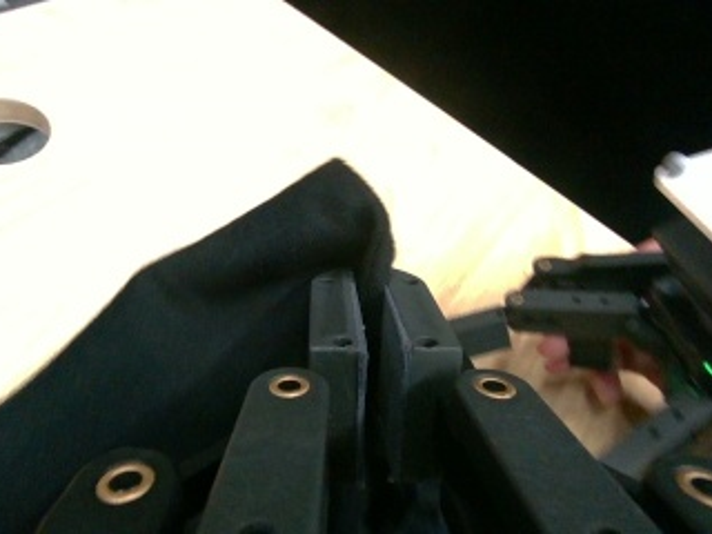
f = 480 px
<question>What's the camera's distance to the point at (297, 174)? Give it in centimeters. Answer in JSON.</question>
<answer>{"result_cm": 28.9}</answer>
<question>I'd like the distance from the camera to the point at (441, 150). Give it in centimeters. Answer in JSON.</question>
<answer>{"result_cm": 35.1}</answer>
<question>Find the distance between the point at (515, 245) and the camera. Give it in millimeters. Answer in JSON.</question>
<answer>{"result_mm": 317}</answer>
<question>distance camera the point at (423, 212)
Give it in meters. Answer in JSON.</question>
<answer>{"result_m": 0.307}</answer>
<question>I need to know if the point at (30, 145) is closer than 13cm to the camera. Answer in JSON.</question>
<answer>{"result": false}</answer>
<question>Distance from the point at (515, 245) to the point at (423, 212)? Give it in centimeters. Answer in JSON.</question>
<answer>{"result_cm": 6.3}</answer>
